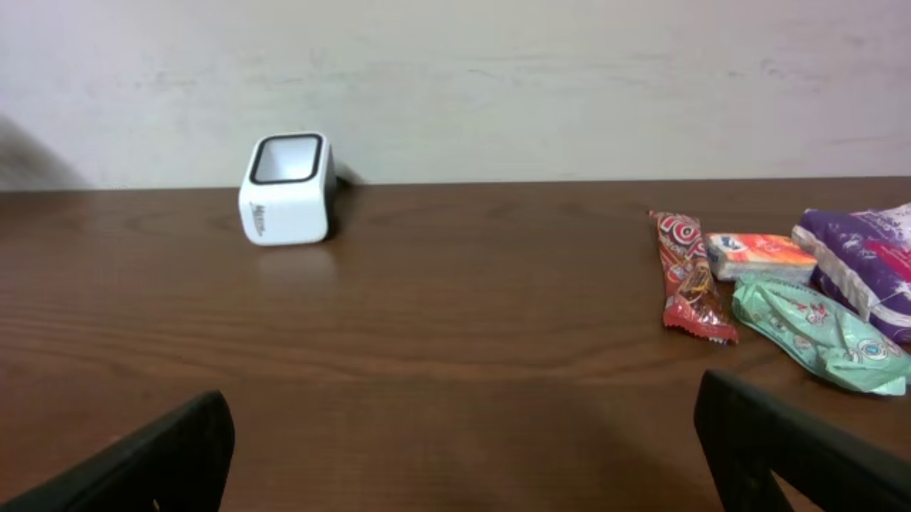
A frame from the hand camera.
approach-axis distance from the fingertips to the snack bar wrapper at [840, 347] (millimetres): 169
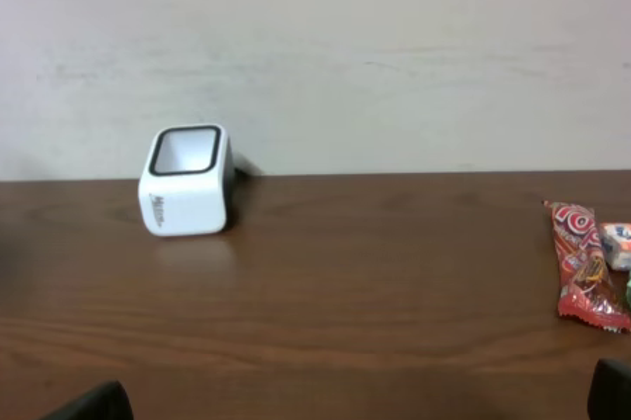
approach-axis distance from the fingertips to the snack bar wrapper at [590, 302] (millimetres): 220
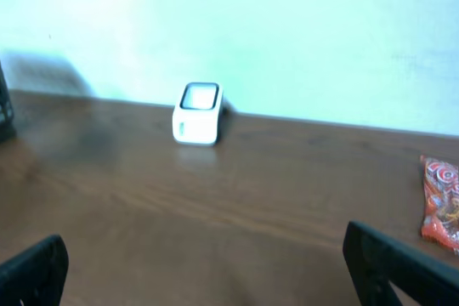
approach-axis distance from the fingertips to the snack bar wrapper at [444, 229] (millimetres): 183
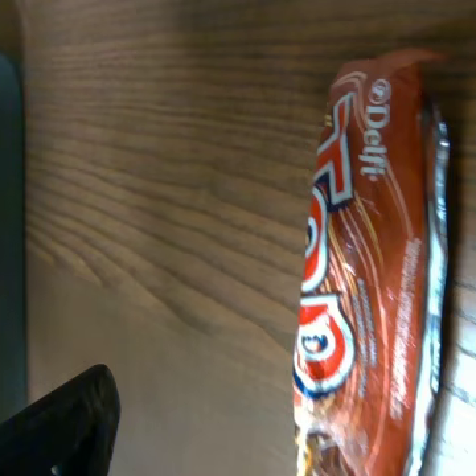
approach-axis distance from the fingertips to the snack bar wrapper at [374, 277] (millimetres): 35
